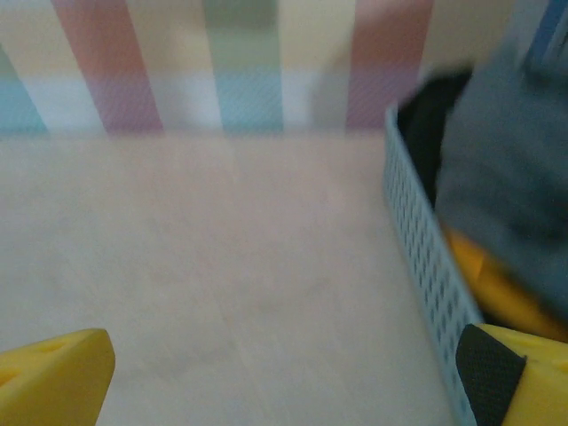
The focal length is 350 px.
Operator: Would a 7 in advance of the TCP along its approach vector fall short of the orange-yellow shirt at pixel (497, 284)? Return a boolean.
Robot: false
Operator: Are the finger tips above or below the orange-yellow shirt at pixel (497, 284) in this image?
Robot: The finger tips appear below the orange-yellow shirt at pixel (497, 284) in the image.
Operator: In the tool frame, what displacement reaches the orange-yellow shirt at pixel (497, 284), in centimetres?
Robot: Move 11.7 cm right, 4.6 cm down and 8.6 cm forward.
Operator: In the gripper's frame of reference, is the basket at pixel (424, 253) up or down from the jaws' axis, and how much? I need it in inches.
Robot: The TCP, moving up or down in the end effector's frame to center on the basket at pixel (424, 253), needs to go 2.6 in down.
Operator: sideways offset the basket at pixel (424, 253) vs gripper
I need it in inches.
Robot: From here, 4.1 in right.
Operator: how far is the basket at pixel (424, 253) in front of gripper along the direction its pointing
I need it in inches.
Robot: 5.9 in ahead.
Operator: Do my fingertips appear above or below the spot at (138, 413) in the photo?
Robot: In the photo, the fingertips are above the spot at (138, 413).
